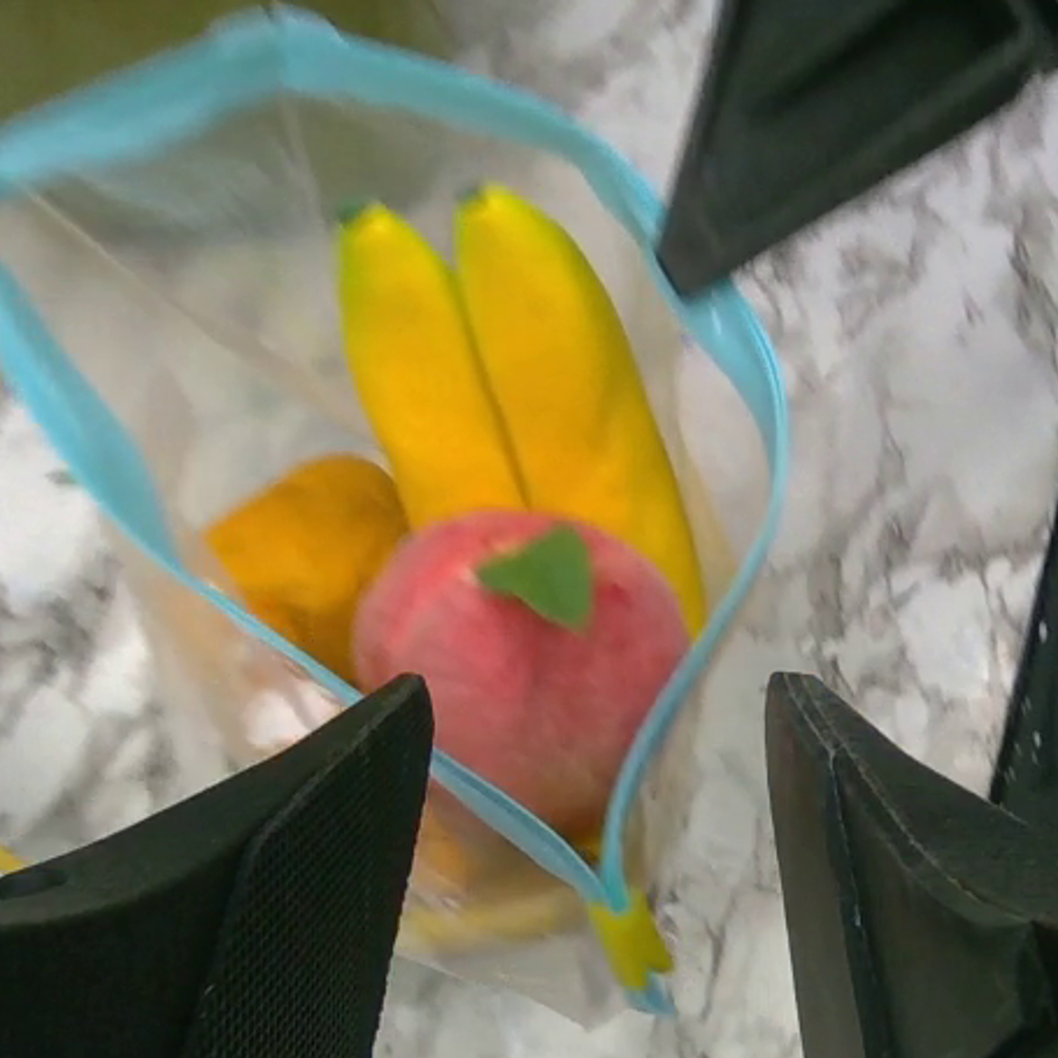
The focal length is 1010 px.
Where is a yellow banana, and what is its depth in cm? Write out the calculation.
Location: (566, 384)
Edges: (509, 438), (645, 391)
Size in the image = sqrt((645 - 509)^2 + (438 - 391)^2) = 144 px
Actual size: about 3.4 cm
Distance from the camera = focal length * actual size / size in the image = 1010 * 3.4 / 144 = 23.8 cm
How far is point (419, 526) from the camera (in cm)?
24.1
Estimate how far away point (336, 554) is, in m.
0.256
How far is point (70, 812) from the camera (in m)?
0.385
